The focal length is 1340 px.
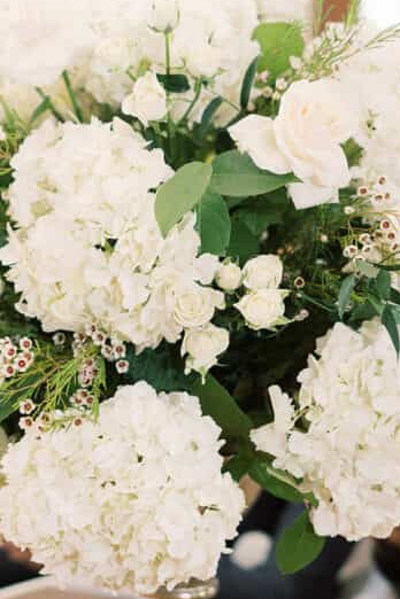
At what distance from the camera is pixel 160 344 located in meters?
1.07

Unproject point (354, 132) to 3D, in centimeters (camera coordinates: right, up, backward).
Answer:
(12, 13, -101)

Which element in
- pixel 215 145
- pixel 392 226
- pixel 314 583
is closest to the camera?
pixel 392 226

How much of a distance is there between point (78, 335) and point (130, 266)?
3.9 inches

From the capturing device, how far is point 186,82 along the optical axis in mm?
1063

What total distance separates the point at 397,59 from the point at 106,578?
0.47 metres

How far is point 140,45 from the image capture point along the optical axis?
3.51ft

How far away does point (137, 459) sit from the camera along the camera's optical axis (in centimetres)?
98

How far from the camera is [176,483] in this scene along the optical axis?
97 cm

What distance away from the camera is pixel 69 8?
1.09 m

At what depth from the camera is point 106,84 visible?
43.2 inches

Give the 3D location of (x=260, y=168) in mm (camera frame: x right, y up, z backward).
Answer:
(44, 96, -976)

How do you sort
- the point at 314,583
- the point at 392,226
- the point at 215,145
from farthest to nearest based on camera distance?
the point at 314,583 → the point at 215,145 → the point at 392,226

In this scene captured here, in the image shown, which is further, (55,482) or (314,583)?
(314,583)

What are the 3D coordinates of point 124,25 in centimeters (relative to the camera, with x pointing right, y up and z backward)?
(-6, 22, -107)

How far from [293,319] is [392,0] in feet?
7.71

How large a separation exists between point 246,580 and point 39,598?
497mm

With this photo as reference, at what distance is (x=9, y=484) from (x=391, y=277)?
32cm

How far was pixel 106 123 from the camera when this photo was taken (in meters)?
1.10

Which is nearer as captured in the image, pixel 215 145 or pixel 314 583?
pixel 215 145

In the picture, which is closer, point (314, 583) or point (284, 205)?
point (284, 205)

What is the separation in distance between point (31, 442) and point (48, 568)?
0.33 ft

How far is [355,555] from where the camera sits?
208 cm
